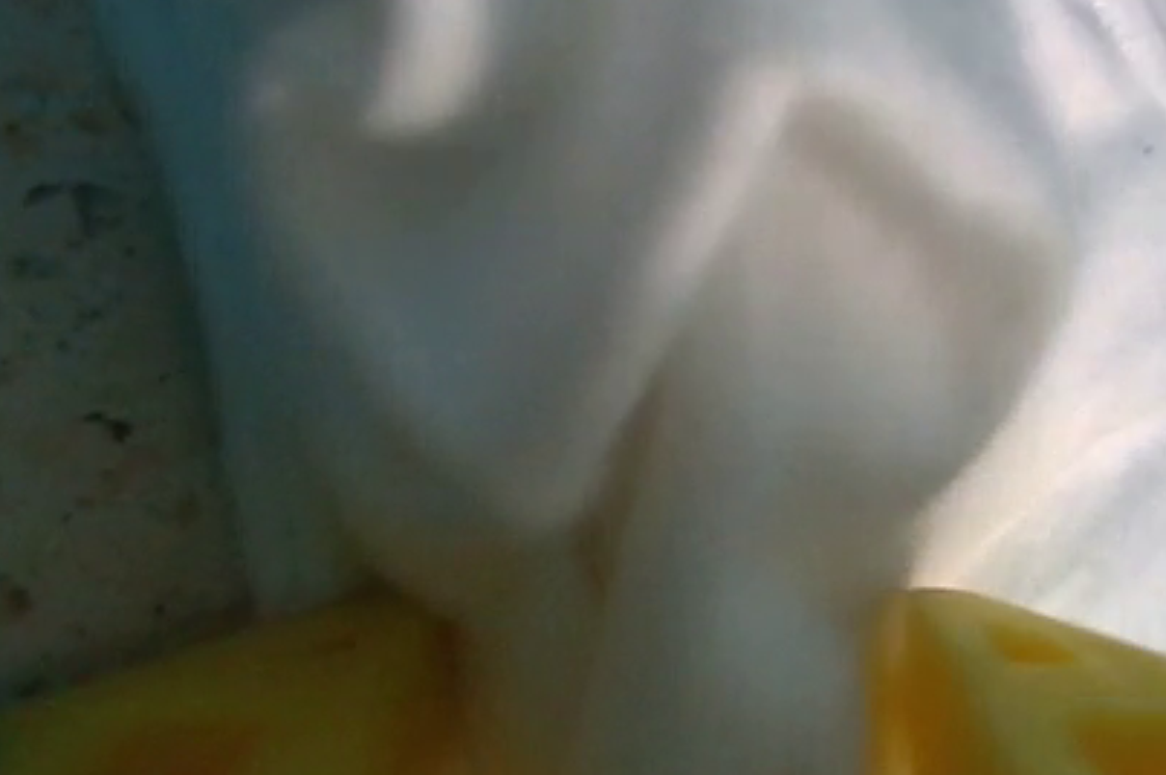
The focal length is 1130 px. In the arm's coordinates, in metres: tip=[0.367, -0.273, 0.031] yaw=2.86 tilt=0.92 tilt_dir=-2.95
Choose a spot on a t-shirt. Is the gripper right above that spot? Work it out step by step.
T-shirt: at (658, 409)
Spot straight below the gripper: (671, 646)
Gap right in the image ≈ -0.011 m
Gap up in the image ≈ 0.024 m
Image right, in the arm's axes = (cos(yaw), sin(yaw)) = (cos(2.86), sin(2.86)) = (-0.961, 0.278)
Image up, in the arm's axes = (-sin(yaw), cos(yaw)) = (-0.278, -0.961)
Move = gap right * image right + gap up * image up = -0.011 * (-0.961, 0.278) + 0.024 * (-0.278, -0.961) = (0.004, -0.026) m
New position = tip + move = (0.367, -0.273) + (0.004, -0.026) = (0.371, -0.299) m
Length of the move = sqrt(0.004^2 + (-0.026)^2) = 0.026 m
Lined up (within 0.02 m)? 0.026 >= 0.02, so no
